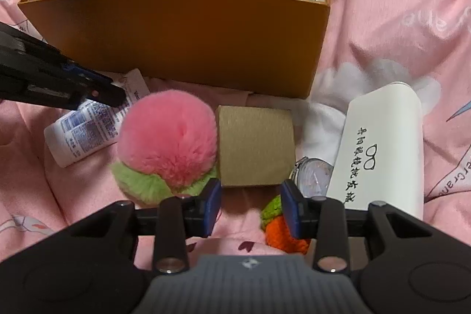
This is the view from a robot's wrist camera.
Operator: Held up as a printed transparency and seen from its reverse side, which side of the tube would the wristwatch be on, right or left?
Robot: left
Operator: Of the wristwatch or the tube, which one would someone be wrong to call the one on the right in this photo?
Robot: the tube
